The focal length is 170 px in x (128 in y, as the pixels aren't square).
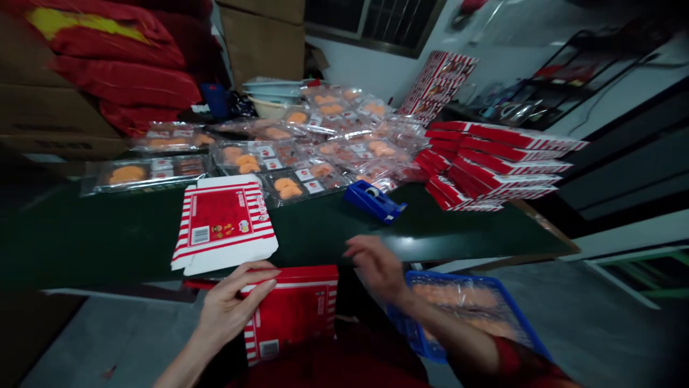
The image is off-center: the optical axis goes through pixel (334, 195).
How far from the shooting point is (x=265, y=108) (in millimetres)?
742

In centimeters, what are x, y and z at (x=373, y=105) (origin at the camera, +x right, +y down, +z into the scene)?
(15.4, -47.7, 68.1)

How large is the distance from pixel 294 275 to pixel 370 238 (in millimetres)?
126

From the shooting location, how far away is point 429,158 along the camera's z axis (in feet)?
1.860

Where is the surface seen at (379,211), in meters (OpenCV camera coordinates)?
(0.108, 0.048, 0.412)

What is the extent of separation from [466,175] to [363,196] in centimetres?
27.4

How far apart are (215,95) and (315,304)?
981mm

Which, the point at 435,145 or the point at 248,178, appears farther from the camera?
the point at 435,145

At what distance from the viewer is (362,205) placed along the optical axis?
42.6 cm

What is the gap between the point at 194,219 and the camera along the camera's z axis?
13.18 inches

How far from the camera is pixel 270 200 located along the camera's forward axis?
0.412m

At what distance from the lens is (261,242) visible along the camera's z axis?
317mm

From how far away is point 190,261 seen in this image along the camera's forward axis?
0.905 feet

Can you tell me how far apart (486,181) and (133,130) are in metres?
1.639

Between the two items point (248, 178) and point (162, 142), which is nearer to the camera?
point (248, 178)

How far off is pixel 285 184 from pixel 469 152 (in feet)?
1.530

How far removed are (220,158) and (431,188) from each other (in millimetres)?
647

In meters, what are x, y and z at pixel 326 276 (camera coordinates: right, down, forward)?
(-0.012, 0.147, 0.239)

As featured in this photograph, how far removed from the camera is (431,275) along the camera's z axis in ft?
2.711

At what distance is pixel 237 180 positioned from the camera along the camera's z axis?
0.432 meters
